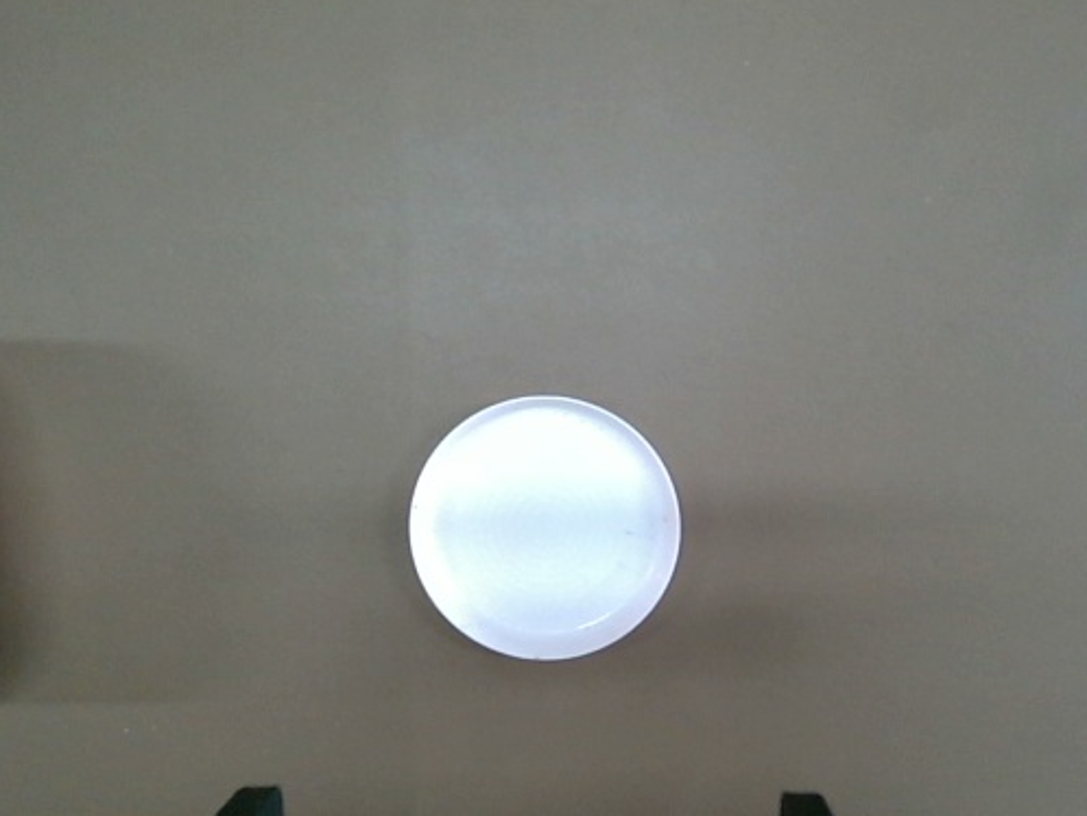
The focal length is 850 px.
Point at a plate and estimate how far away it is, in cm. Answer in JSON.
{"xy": [544, 502], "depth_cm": 59.2}
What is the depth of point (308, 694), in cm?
61.4
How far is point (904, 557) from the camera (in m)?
0.61
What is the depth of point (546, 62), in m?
0.54
